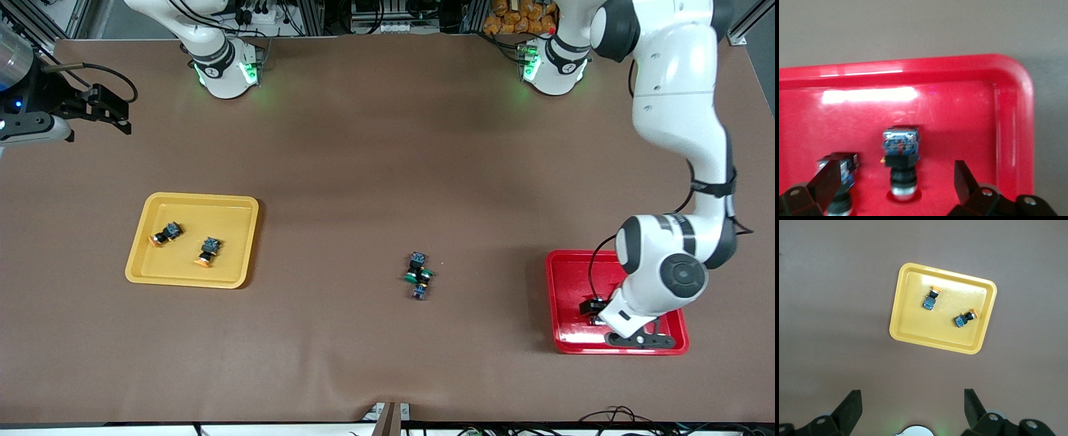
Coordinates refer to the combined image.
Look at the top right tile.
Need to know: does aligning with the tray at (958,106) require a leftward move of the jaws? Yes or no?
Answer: no
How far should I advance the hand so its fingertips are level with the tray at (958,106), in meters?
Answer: 0.050 meters
